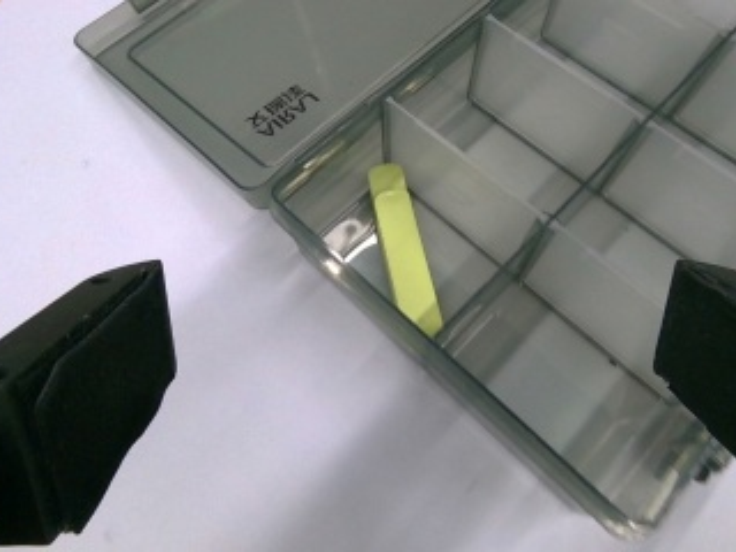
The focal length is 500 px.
The camera is separated from point <47, 111> by 21.6 centimetres.
The camera is separated from point <488, 371> by 16.3 centimetres.
The camera is separated from point <104, 226> by 19.3 centimetres.
